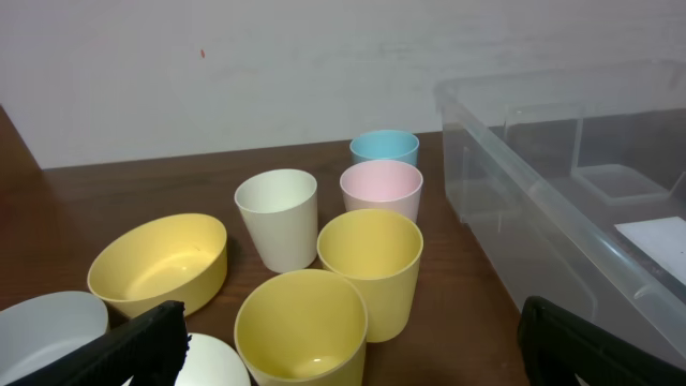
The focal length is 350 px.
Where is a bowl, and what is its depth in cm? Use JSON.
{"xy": [161, 264], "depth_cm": 36.8}
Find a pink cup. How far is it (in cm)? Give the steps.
Position in the image: (382, 182)
Endpoints: (340, 180), (420, 193)
Size in pixels = sqrt((420 - 340)^2 + (193 - 180)^2) = 81 px
Physical size: about 7.7 cm
Distance from the camera = focal length * physical size / size in pixels = 350 * 7.7 / 81 = 33.3 cm
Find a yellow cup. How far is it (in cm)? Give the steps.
Position in the image: (370, 242)
Endpoints: (350, 211), (409, 312)
Size in pixels = sqrt((409 - 350)^2 + (312 - 211)^2) = 117 px
Physical size: about 9.0 cm
Distance from the camera = focal length * physical size / size in pixels = 350 * 9.0 / 117 = 26.9 cm
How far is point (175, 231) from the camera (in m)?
0.369
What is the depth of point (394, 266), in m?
0.291
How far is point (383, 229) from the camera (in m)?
0.286
